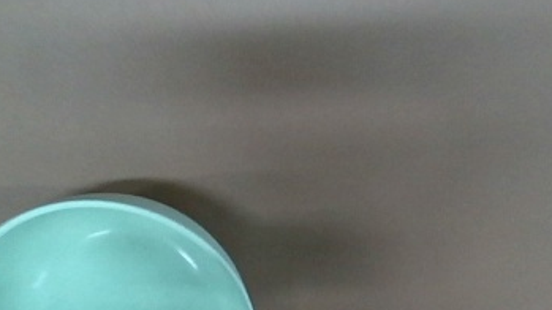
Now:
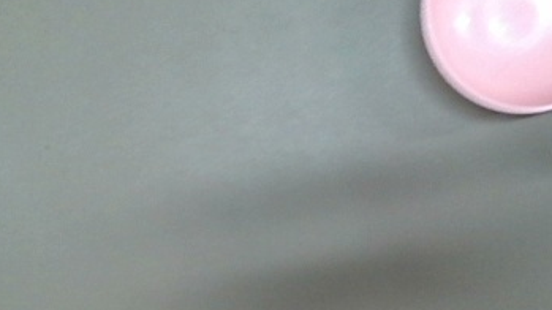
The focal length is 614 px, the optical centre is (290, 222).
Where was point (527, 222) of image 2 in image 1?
[355, 11]
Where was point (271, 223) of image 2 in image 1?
out of view
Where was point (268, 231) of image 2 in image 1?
out of view
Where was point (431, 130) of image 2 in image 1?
out of view
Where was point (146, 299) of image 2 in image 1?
out of view
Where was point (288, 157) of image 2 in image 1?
out of view
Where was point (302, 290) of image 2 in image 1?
out of view
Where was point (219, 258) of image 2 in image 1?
out of view
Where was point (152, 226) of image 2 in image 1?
out of view
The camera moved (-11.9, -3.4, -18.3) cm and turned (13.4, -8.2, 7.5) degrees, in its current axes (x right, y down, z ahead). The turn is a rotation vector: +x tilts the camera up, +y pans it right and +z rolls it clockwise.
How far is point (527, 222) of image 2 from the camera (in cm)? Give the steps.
In image 1: (355, 11)
Lens distortion: small
With the camera's turn undone = (355, 11) rotated by (-13.4, 8.2, -7.5) degrees = (422, 147)
Disparity in x = 422 - 527 = -105 px
Pixels from centre = 422 - 290 = 132 px
Depth = (focal length * move right - pixels from centre * move ahead) / disparity = (614 * (-11.9) - 132 * (-18.3)) / (-105) = (-7306.6 - (-2415.6)) / (-105) = -4891 / (-105) = 46.6 cm
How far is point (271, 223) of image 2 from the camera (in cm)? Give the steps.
In image 1: out of view, so can't triangulate
Estimated depth: about 47.7 cm
